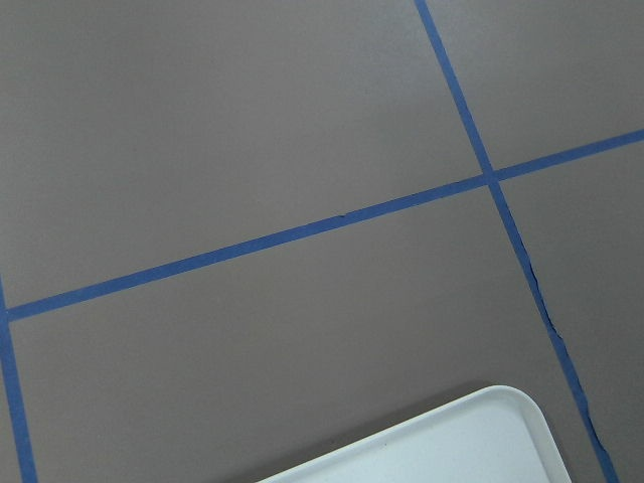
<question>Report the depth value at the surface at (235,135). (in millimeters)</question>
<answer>About 390mm from the camera.</answer>
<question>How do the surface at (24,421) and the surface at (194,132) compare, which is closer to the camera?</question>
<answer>That's the surface at (24,421).</answer>
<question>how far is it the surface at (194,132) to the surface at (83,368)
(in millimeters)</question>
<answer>The distance is about 202mm.</answer>
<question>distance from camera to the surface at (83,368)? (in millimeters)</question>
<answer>It's 341mm away.</answer>
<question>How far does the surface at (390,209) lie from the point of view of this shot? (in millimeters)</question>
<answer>Roughly 389mm from the viewpoint.</answer>
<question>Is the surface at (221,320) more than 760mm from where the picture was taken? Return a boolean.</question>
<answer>false</answer>
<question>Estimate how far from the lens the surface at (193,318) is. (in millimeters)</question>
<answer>Depth: 355mm.</answer>
